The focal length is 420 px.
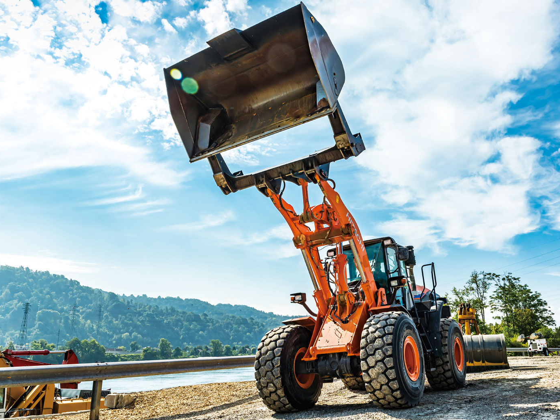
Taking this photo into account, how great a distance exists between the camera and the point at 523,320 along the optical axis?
35096 millimetres

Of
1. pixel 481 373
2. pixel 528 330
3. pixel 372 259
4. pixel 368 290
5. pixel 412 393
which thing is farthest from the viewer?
pixel 528 330

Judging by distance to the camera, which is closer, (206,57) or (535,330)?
(206,57)

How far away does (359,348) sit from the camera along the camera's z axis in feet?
17.7

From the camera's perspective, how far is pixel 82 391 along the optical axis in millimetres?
15496

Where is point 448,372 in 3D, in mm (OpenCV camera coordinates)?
(2839, 2731, 6993)

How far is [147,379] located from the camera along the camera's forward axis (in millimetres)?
40448

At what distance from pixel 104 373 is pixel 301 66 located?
4579 millimetres

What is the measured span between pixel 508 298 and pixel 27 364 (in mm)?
37477

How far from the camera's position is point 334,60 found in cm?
502

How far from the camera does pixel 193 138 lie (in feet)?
18.2

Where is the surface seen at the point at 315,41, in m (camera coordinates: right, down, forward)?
(0.39, -1.86, 4.61)

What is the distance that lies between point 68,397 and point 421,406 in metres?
14.1

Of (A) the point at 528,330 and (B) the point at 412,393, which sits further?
(A) the point at 528,330

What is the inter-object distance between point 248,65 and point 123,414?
4.97m

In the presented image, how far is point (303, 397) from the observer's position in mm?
5696

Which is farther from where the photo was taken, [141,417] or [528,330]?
[528,330]

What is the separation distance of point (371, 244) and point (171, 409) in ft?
13.6

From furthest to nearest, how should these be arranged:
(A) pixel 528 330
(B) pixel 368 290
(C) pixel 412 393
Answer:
(A) pixel 528 330
(B) pixel 368 290
(C) pixel 412 393

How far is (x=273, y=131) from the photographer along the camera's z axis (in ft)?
15.9

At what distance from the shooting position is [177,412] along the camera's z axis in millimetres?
5933

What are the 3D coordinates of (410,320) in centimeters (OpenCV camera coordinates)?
(170, 144, 544)

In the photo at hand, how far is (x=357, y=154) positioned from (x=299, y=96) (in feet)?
3.31
